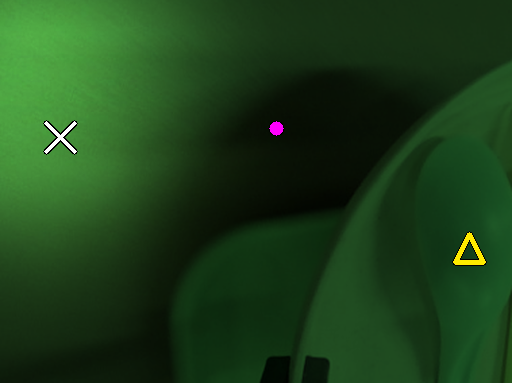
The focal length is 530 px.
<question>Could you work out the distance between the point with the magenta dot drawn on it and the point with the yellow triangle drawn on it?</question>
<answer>3.1 in</answer>
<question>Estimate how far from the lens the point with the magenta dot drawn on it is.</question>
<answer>7.5 in</answer>
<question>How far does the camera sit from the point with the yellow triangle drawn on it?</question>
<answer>6.2 in</answer>
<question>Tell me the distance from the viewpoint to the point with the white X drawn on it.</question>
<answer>6.5 in</answer>
